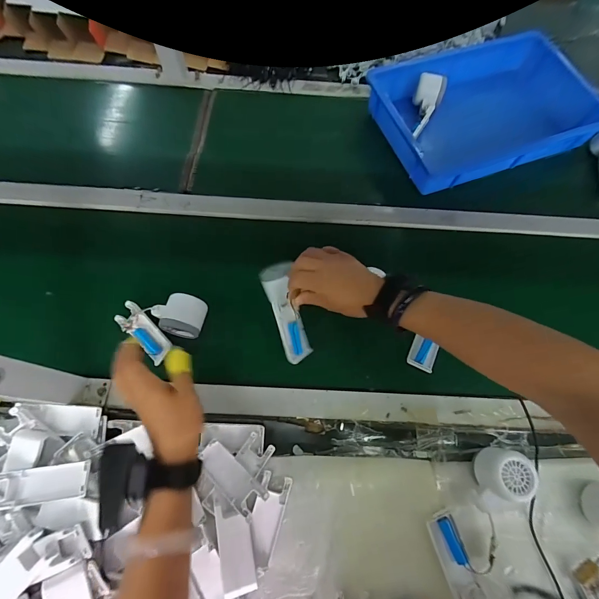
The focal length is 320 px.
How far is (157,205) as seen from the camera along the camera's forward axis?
1.955 ft

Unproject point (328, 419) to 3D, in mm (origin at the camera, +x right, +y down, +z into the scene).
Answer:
(43, 175, 451)

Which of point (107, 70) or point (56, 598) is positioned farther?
point (107, 70)

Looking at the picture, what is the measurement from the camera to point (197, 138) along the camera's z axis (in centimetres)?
67.1

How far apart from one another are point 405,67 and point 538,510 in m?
0.824

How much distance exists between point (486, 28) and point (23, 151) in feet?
4.584

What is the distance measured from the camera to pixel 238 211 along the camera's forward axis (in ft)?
2.054

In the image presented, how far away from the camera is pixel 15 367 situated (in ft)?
1.133

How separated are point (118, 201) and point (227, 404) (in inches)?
16.38

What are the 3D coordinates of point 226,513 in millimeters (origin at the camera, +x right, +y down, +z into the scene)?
(-89, 264, 382)

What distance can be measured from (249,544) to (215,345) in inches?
10.22

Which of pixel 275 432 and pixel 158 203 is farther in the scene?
pixel 158 203

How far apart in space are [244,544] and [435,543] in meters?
0.234

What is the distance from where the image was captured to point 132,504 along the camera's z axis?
10.84 inches

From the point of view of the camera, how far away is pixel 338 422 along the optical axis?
17.65 inches

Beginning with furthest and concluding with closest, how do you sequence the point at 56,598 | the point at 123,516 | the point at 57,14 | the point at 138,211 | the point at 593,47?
the point at 593,47
the point at 57,14
the point at 138,211
the point at 56,598
the point at 123,516

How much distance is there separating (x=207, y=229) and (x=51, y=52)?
0.595 metres

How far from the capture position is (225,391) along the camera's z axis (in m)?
0.468

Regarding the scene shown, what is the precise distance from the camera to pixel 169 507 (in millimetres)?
284

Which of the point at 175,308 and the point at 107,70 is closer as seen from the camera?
the point at 175,308

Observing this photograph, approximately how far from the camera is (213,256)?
2.055 ft

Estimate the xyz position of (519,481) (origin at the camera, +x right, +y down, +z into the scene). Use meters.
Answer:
(0.270, 0.224, 0.373)

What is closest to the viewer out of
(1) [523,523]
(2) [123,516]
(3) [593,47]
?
(2) [123,516]
